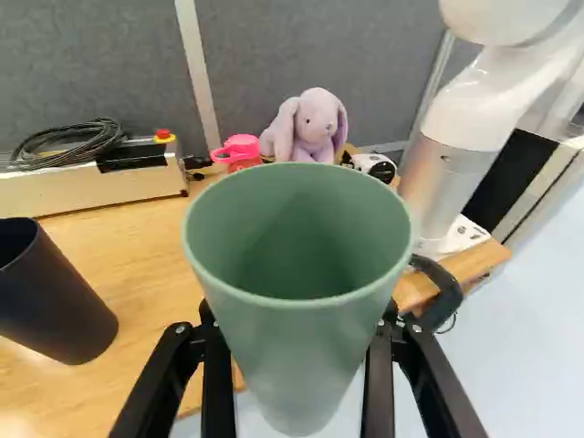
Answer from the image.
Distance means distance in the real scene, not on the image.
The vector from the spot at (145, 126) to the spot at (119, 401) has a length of 0.596 m.
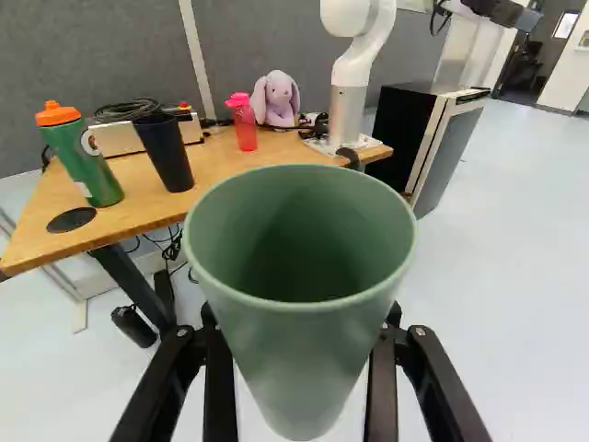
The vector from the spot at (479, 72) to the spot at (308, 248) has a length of 2.750 m.
